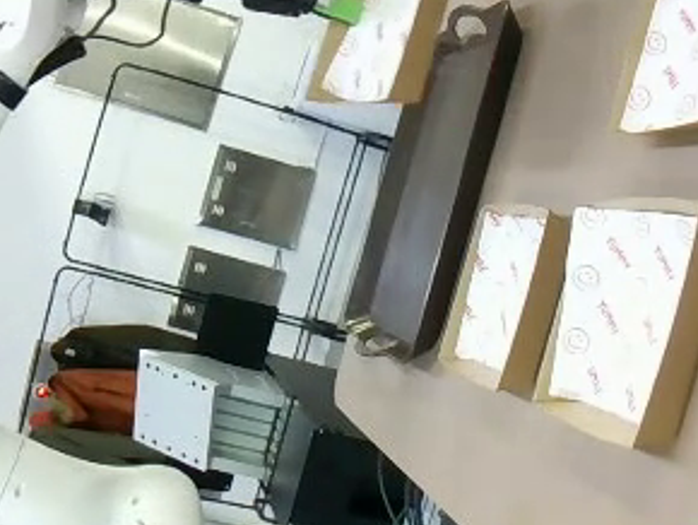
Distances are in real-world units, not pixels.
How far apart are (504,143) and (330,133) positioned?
3.689 meters

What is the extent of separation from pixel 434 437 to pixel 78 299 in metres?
3.512

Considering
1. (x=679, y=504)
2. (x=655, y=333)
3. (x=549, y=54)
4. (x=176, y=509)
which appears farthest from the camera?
(x=176, y=509)

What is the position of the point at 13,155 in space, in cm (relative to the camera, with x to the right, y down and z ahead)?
(-162.3, -53.2, 399.7)

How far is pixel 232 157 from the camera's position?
4.326 meters

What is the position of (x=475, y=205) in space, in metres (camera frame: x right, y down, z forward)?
(0.125, -0.057, 0.856)

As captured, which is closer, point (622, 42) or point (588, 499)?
point (588, 499)

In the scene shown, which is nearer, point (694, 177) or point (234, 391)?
point (694, 177)

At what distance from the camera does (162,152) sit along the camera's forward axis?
4.196 metres

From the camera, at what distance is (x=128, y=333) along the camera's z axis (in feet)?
12.503

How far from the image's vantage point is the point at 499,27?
0.874 meters

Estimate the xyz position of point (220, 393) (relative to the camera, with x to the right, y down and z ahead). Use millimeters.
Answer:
(-301, 303, 1998)

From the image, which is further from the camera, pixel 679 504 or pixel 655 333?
pixel 655 333

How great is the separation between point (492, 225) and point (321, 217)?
3686mm

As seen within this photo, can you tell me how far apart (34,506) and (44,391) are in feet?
10.181

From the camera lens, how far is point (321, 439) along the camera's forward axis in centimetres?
174.6

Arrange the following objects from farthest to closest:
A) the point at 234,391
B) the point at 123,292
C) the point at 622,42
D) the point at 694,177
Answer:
the point at 123,292 → the point at 234,391 → the point at 622,42 → the point at 694,177

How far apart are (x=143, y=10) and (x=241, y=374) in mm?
2646

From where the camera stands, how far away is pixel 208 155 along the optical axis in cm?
425.3

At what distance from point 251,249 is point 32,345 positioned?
3.865 ft

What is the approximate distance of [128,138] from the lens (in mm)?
4156

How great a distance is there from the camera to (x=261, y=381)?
7.086 ft

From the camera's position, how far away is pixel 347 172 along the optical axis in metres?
4.480
